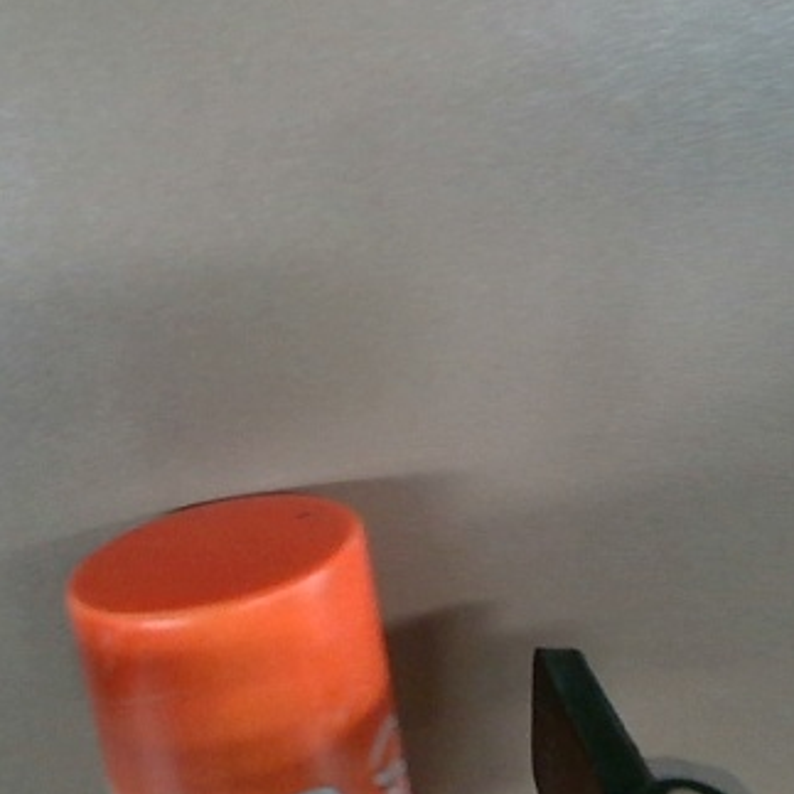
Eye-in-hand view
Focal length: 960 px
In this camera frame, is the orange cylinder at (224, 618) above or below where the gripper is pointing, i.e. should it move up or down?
up
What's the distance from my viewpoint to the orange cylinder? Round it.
0.13 m
